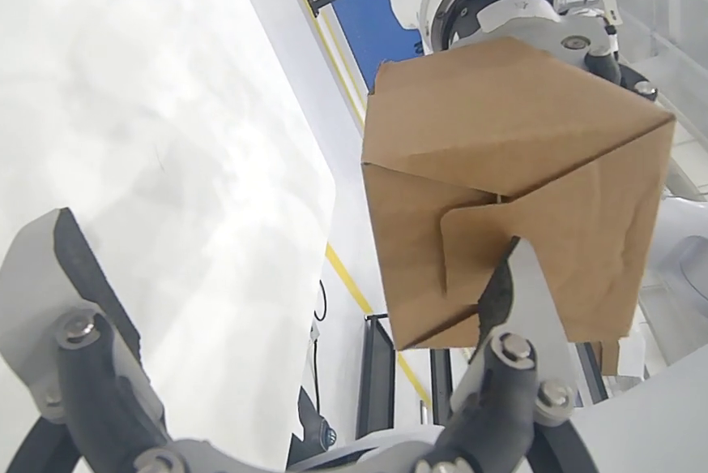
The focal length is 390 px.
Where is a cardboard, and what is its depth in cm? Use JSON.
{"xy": [487, 143], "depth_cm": 10.7}
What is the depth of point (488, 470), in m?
0.060
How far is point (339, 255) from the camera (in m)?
2.215
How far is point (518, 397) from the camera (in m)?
0.073
